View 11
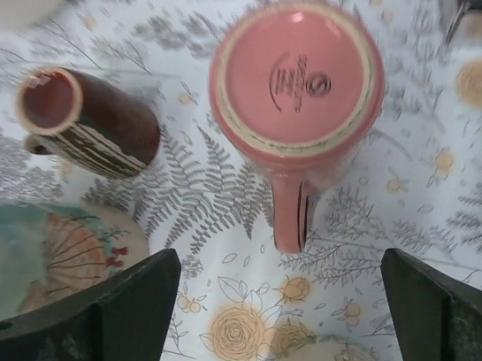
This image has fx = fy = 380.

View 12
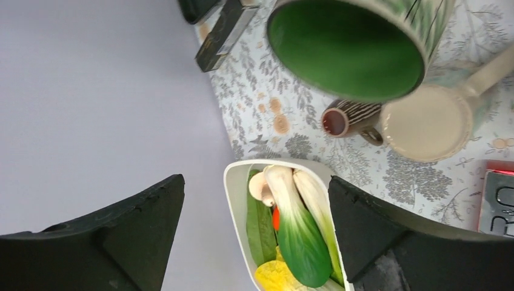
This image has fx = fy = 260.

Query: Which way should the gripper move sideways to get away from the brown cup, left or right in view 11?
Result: right
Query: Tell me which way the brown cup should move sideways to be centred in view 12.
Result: left
